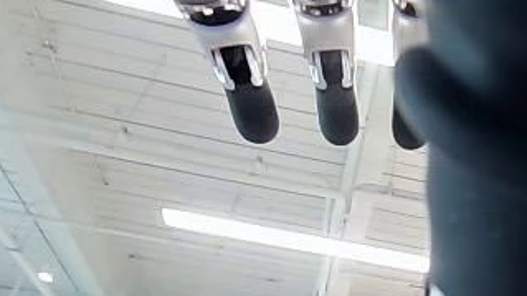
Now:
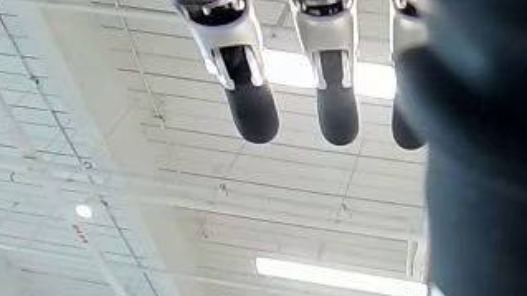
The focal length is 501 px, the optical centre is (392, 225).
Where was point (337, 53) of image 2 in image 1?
on the gripper
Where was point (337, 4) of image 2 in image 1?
on the gripper
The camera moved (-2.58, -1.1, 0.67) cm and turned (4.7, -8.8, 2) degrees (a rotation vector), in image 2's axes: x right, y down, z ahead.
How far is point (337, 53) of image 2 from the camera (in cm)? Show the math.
In image 1: it moves with the camera, so can't triangulate
Depth ≈ 14.7 cm
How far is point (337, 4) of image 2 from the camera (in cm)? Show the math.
In image 1: it moves with the camera, so can't triangulate
Depth ≈ 12.5 cm
